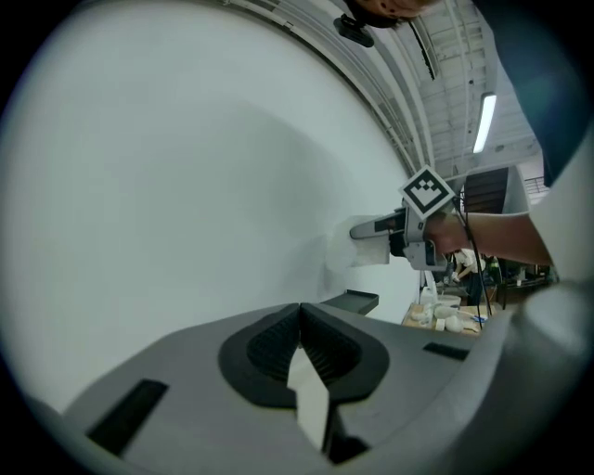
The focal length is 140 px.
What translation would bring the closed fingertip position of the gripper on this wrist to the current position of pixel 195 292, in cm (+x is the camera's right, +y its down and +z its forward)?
(-13.7, 1.7, 3.8)

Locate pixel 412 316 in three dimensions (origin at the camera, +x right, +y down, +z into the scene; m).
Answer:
(0.867, 0.604, 0.799)

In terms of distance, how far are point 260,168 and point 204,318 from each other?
24.8 cm

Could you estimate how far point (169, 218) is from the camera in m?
0.138

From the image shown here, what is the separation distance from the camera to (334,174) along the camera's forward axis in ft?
1.213

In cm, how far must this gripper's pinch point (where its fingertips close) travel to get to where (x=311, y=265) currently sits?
16.7

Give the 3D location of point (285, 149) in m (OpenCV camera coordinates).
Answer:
(-0.026, -0.185, 0.268)

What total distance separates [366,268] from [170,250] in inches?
19.21

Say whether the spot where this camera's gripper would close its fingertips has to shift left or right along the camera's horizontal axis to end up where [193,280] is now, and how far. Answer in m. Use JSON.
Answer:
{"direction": "left", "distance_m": 0.139}

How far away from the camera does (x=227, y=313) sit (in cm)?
16.9

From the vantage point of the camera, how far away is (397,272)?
0.703 m

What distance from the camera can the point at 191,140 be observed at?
156 millimetres

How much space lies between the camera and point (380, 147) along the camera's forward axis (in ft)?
2.873

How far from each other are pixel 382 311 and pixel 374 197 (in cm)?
50.3

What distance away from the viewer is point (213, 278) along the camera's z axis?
0.164 metres

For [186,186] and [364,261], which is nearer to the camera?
[186,186]

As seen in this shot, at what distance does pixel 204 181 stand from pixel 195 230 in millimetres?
71

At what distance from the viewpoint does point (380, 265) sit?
52.2cm

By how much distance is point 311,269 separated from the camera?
0.274 metres

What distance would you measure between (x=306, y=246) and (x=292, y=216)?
64mm

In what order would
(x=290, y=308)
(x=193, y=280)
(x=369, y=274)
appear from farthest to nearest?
(x=369, y=274)
(x=193, y=280)
(x=290, y=308)

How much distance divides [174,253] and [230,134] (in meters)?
0.209

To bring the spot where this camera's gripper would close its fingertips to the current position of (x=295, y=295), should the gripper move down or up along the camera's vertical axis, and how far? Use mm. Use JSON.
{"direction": "down", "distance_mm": 53}

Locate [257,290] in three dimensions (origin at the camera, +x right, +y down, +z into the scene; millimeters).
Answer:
(-61, 82, 201)

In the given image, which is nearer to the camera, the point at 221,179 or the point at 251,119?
the point at 221,179

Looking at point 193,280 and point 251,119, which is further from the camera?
point 251,119

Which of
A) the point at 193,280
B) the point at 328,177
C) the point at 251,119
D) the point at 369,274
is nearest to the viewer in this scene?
the point at 193,280
